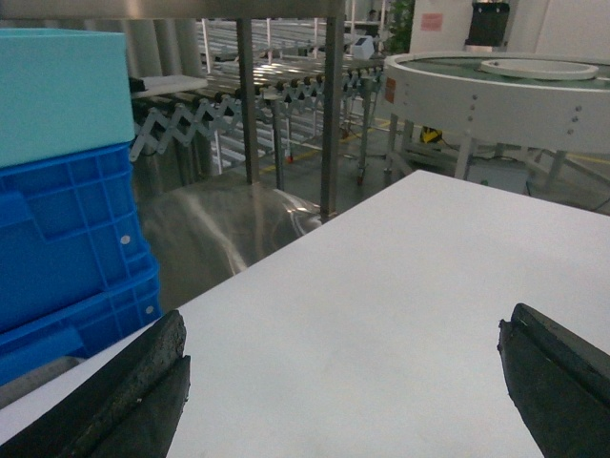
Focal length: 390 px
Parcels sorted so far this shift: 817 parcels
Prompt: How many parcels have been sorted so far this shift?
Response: 817 parcels

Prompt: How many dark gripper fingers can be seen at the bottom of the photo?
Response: Two

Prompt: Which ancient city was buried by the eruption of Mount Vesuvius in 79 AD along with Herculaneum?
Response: Pompeii was buried along with Herculaneum.

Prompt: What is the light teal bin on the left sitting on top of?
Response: A blue crate

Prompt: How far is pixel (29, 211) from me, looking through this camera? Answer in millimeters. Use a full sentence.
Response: From the viewpoint of this photo, pixel (29, 211) is 348mm away.

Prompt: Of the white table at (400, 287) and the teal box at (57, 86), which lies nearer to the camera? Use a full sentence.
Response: Between the teal box at (57, 86) and the white table at (400, 287), the nearer to the camera turns out to be the teal box.

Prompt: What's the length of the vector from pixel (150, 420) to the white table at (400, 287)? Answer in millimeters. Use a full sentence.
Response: As the crow flies, pixel (150, 420) to the white table at (400, 287) is 481mm.

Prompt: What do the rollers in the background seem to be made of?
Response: Metal

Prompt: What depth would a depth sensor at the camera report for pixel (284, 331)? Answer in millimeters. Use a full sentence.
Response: Pixel (284, 331) appears at a camera distance of 459mm.

